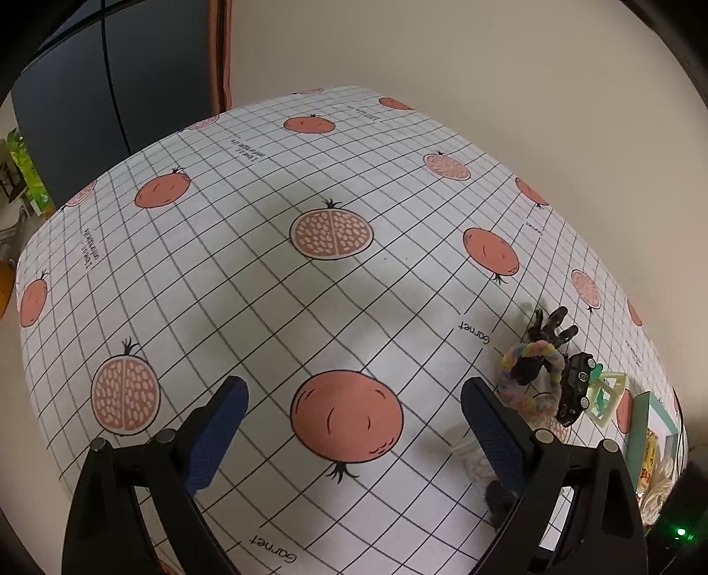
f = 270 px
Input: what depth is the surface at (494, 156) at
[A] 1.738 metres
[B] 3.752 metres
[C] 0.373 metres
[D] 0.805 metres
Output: C
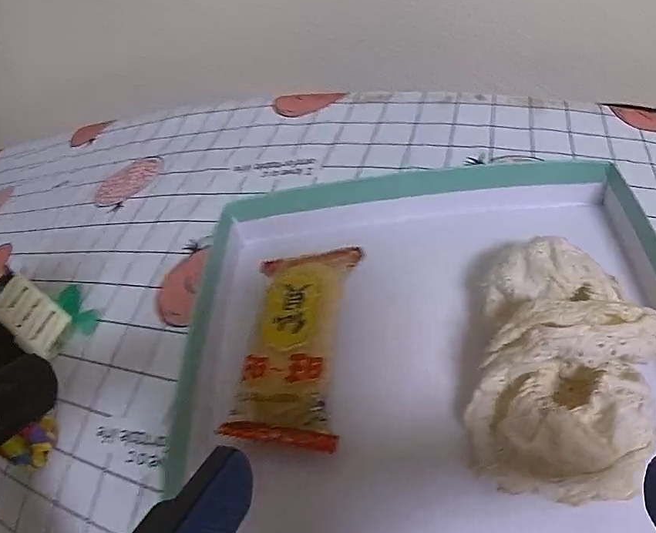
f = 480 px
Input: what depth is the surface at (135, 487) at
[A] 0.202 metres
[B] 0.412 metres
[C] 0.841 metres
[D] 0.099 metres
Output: A
